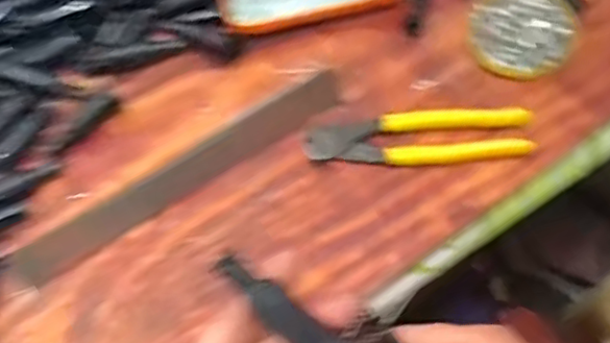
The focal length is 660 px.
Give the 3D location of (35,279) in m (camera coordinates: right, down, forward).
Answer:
(-0.186, 0.078, 0.487)

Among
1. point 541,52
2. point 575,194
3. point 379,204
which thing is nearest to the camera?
point 379,204

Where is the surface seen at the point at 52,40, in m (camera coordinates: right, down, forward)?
(-0.196, -0.100, 0.574)

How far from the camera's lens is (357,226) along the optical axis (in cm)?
47.0

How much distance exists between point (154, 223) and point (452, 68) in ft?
0.845

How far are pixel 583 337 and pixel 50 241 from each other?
1.015m

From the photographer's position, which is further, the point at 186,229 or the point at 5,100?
the point at 5,100

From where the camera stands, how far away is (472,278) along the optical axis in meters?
1.216

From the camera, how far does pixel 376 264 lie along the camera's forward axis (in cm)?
46.5

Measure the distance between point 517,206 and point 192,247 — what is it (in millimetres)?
245

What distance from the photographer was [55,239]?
500mm

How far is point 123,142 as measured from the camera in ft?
1.776

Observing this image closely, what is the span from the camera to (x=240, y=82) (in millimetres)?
549

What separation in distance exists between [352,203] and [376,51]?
0.138m

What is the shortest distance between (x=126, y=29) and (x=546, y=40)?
34.0cm

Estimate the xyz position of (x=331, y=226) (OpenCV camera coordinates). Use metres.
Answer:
(0.020, 0.040, 0.475)

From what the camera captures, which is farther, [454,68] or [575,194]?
[575,194]

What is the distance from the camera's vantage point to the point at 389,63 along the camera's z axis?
539 millimetres

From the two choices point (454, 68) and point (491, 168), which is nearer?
point (491, 168)

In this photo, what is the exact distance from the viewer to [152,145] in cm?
53.7

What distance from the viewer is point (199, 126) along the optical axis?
0.538m

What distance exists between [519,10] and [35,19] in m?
0.389

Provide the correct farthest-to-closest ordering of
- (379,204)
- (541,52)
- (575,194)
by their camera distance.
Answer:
(575,194)
(541,52)
(379,204)
